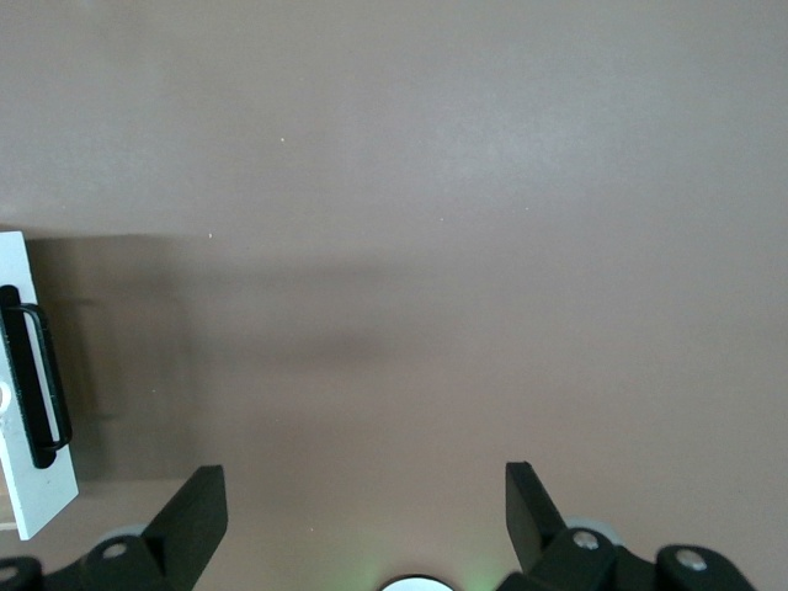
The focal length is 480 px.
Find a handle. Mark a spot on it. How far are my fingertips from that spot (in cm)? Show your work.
Where the fingertips would meet: pixel (365, 470), depth ≈ 16.4 cm
Handle: pixel (44, 446), depth ≈ 52.0 cm
Ahead = object depth - fingertip depth = 52.0 - 16.4 = 35.6 cm
Right of the fingertips ≈ -37.7 cm
Down from the fingertips ≈ 10.4 cm
Straight-line distance = sqrt(ahead^2 + right^2 + down^2) = sqrt(35.6^2 + (-37.7)^2 + 10.4^2) = 52.9 cm
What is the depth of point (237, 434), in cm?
67.4
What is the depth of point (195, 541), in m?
0.13
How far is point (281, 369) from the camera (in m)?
0.65
